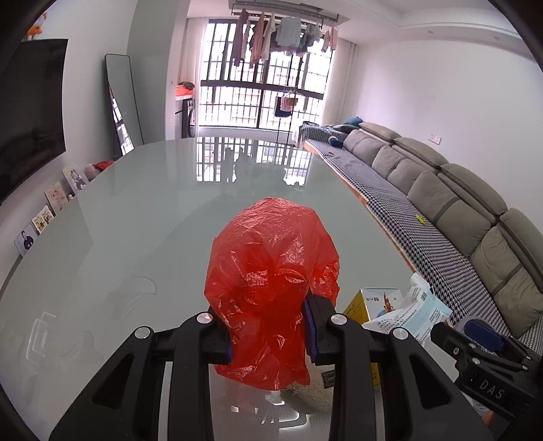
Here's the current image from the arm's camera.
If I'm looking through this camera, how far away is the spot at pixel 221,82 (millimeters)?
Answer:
2859
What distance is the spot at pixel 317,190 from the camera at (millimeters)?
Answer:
553
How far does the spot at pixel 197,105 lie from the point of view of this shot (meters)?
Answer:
2.766
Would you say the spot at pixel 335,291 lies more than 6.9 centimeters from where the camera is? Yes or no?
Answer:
yes
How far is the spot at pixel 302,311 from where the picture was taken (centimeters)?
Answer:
9.2
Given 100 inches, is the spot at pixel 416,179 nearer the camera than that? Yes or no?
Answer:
yes
